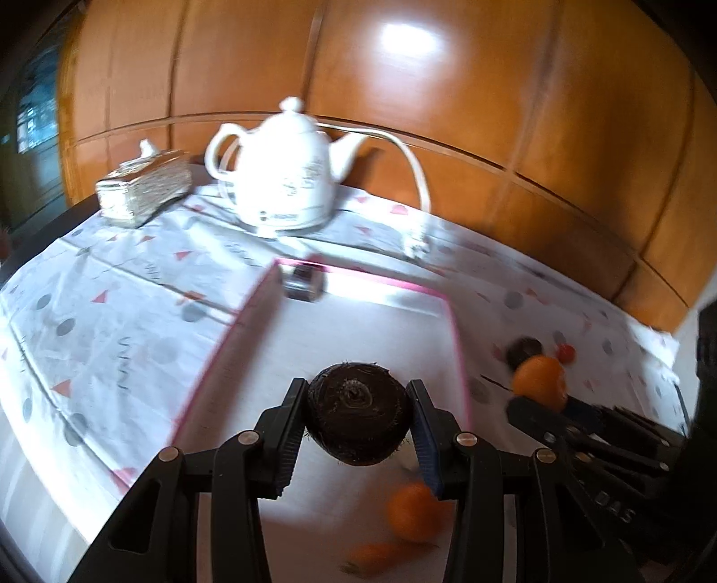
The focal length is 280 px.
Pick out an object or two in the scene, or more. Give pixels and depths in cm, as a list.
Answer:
- pink-rimmed white tray (359, 314): 27.2 cm
- white teapot-shaped kettle (287, 180): 31.7 cm
- small orange fruit (415, 513): 11.6 cm
- silver tissue box (144, 189): 32.4 cm

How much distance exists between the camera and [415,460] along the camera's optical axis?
0.172m

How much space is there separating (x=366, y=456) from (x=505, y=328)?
28.7 cm

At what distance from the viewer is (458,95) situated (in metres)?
0.319

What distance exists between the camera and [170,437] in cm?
12.3

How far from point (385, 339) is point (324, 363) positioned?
0.063m

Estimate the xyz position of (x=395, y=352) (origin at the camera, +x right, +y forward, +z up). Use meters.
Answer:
(0.035, 0.244, -0.036)

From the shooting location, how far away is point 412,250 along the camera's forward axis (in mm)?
379

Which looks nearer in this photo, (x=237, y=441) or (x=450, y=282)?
(x=237, y=441)

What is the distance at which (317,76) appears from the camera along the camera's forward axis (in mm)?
349

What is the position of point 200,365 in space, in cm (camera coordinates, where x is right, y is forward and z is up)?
(-12.9, 20.0, -4.4)

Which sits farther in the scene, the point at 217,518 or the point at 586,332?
the point at 586,332

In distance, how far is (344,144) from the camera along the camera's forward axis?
13.28 inches

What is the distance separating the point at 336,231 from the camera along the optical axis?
15.73 inches

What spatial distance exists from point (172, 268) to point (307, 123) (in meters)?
0.258

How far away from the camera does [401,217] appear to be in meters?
0.440

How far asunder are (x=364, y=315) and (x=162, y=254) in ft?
0.928

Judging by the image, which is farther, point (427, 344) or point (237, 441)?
point (427, 344)
